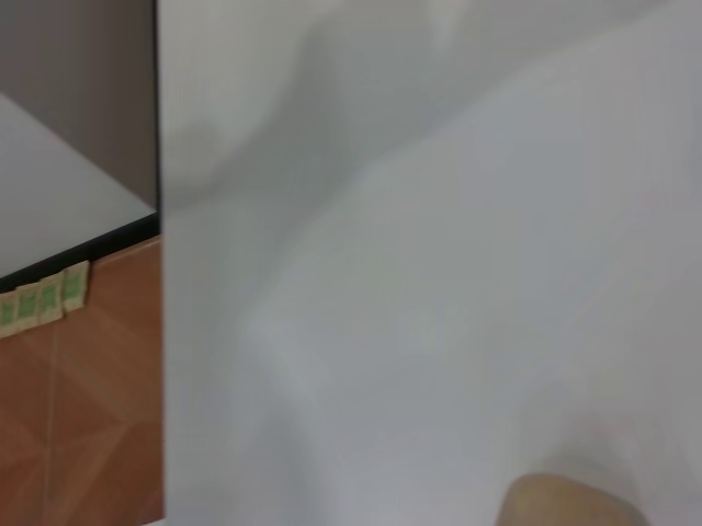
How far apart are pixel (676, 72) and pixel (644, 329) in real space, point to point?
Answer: About 13.0 centimeters
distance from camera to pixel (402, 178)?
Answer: About 35.1 centimeters
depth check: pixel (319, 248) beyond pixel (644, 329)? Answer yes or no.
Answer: Yes
